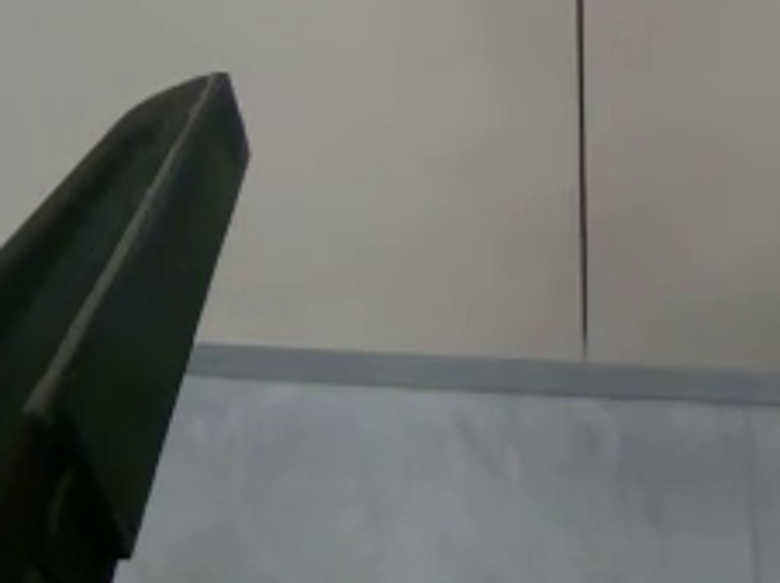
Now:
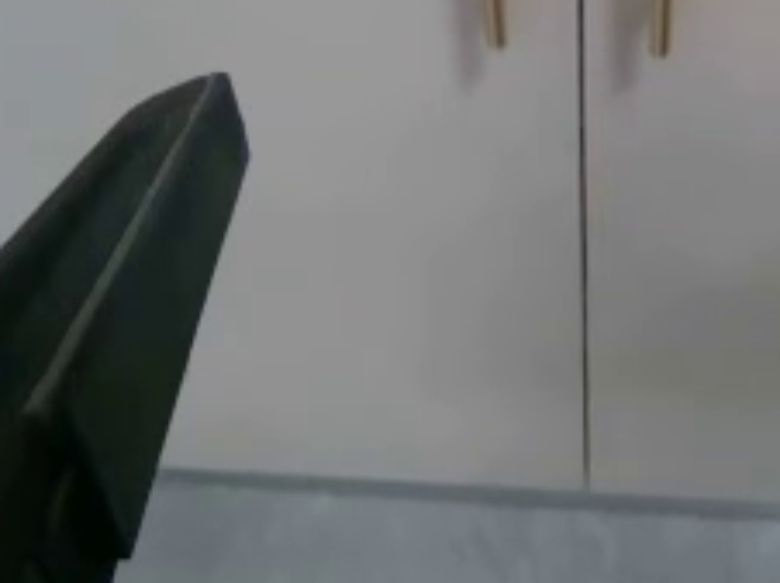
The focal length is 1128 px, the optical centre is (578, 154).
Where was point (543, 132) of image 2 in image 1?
out of view
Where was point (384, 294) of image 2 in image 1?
[349, 100]
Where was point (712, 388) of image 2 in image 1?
[731, 222]
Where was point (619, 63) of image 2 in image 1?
out of view
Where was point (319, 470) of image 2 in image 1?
[281, 337]
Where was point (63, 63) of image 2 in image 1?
out of view
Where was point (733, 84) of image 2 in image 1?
out of view
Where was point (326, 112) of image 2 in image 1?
out of view
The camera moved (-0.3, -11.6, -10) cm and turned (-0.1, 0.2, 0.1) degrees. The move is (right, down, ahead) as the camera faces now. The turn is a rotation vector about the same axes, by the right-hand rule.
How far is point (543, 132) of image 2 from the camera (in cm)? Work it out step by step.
Same point in image 1: out of view, so can't triangulate
Depth ≈ 59.6 cm
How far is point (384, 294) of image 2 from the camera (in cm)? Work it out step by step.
Same point in image 1: (349, 100)
Lens distortion: small
With the camera's turn undone = (349, 100) rotated by (0.1, -0.2, -0.1) degrees = (345, 98)
Disparity in y = 98 - 294 = -196 px
Pixels from centre = 98 - 154 = -56 px
Depth = (focal length · move down - pixels from centre · move ahead) / disparity = (1128 · (-11.6) - (-56) · (-10)) / (-196) = (-13084.8 - 560) / (-196) = -13644.8 / (-196) = 69.6 cm
